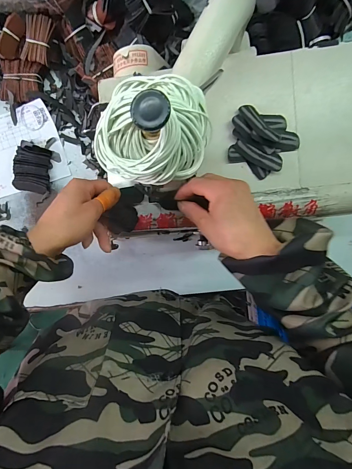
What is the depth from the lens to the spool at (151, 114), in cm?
18.6
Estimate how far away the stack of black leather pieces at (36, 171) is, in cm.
53.1
